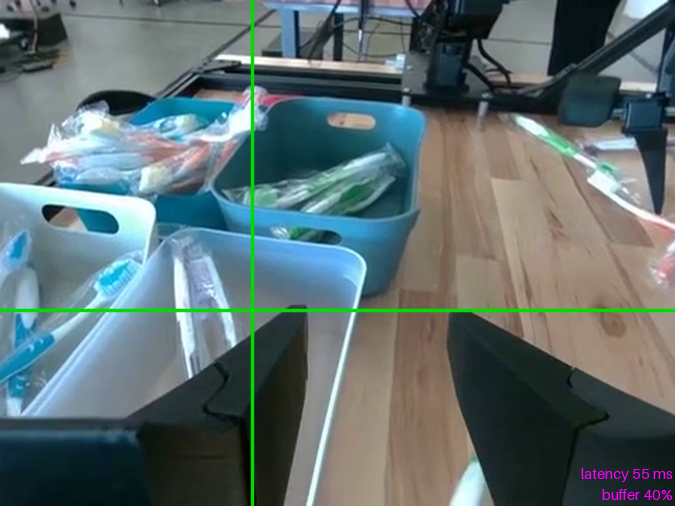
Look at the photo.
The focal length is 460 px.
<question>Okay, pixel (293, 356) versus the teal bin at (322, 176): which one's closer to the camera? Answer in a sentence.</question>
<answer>Pixel (293, 356) and the teal bin at (322, 176) differ in depth, and the closer of them is pixel (293, 356).</answer>
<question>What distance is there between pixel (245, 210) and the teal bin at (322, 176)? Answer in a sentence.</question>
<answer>The real-world distance between pixel (245, 210) and the teal bin at (322, 176) is approximately 0.104 m.</answer>
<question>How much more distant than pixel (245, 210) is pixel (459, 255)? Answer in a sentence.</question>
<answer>From the camera, pixel (459, 255) is more distant than pixel (245, 210) by 0.093 m.</answer>
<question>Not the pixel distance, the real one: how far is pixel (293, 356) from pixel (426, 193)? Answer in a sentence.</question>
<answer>Pixel (293, 356) and pixel (426, 193) are 0.396 m apart.</answer>
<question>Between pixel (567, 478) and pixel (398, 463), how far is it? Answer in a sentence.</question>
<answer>The actual distance between pixel (398, 463) and pixel (567, 478) is close to 0.194 m.</answer>
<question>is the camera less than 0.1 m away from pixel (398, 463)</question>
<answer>no</answer>
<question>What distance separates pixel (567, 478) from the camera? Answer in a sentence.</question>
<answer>Along the camera's viewing axis, pixel (567, 478) is 0.061 m out.</answer>
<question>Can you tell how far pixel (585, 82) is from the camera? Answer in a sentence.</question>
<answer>Pixel (585, 82) is at a depth of 0.362 m.</answer>
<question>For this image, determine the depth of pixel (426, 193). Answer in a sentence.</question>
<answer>From the lens, pixel (426, 193) is about 0.458 m away.</answer>
